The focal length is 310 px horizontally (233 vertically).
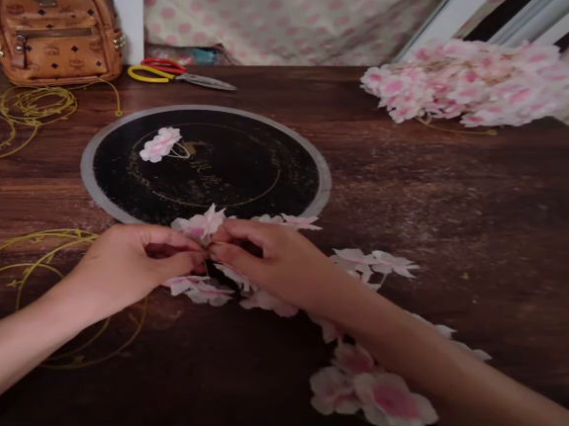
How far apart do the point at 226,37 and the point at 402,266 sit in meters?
0.688

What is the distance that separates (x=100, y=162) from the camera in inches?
13.01

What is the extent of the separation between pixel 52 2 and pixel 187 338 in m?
0.569

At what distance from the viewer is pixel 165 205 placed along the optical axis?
0.326 meters

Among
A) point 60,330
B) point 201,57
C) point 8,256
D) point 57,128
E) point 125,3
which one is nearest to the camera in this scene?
point 60,330

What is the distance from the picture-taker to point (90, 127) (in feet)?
1.183

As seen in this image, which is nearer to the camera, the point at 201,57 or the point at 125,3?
the point at 125,3

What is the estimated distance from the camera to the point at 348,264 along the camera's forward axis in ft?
1.103

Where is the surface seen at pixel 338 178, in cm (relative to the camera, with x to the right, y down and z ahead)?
(6.1, -5.9, 43.8)

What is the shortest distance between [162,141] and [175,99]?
16.8 centimetres

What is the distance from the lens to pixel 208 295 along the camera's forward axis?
26.4 cm

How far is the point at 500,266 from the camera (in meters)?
0.424

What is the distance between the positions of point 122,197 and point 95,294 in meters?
0.170

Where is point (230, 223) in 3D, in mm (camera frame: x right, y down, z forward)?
(-44, 12, 270)

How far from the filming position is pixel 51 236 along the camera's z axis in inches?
10.06

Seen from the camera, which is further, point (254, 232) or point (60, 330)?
point (254, 232)

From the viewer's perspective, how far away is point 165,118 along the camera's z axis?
0.418 meters

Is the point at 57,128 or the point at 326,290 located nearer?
the point at 326,290

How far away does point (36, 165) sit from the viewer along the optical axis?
296mm

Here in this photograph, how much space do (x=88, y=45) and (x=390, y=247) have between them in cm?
52.4

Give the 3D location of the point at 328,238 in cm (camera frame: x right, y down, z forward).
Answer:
(4.0, 3.3, 37.2)

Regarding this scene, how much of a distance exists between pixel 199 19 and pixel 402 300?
2.359 feet

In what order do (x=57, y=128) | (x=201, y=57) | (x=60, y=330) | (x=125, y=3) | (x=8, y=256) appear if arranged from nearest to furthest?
(x=60, y=330), (x=8, y=256), (x=57, y=128), (x=125, y=3), (x=201, y=57)
